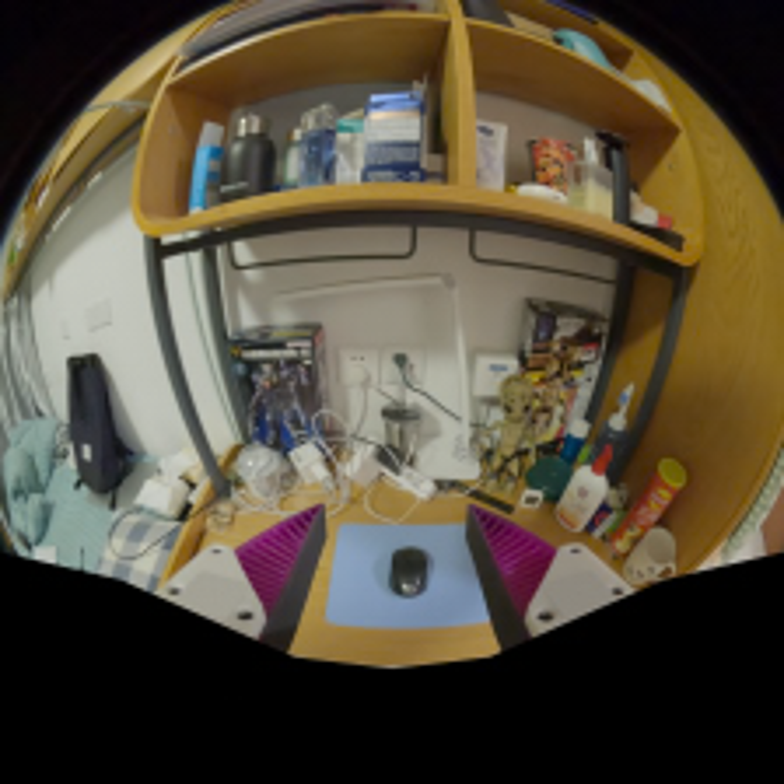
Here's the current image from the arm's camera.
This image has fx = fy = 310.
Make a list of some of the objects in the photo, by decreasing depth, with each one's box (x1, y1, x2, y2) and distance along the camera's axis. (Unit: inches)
gold robot figurine: [483, 374, 536, 494], 23.4 in
white power strip: [382, 466, 438, 500], 23.4 in
blue mouse pad: [326, 525, 490, 630], 16.3 in
black computer mouse: [388, 546, 427, 598], 16.0 in
light blue bottle: [298, 105, 340, 189], 11.2 in
black bottle: [220, 116, 276, 203], 10.1 in

